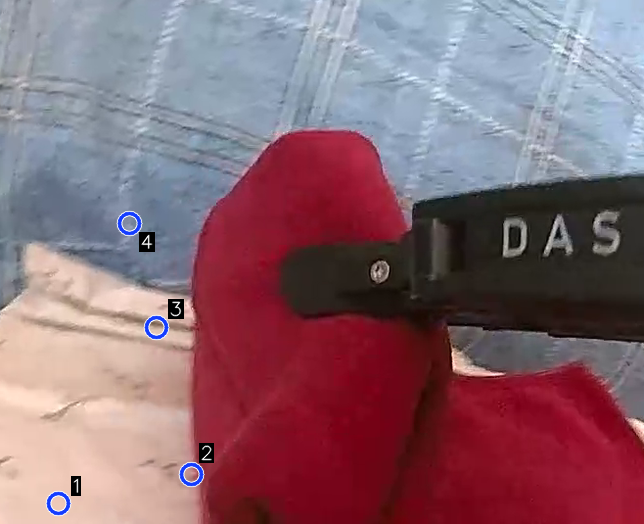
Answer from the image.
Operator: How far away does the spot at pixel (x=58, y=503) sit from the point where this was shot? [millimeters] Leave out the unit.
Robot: 180
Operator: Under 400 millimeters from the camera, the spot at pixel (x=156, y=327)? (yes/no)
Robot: yes
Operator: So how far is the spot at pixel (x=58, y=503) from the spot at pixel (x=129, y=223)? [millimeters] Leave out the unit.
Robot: 147
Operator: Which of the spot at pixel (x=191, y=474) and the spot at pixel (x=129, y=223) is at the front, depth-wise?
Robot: spot at pixel (x=191, y=474)
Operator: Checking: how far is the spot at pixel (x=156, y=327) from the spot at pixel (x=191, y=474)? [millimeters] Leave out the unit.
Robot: 102
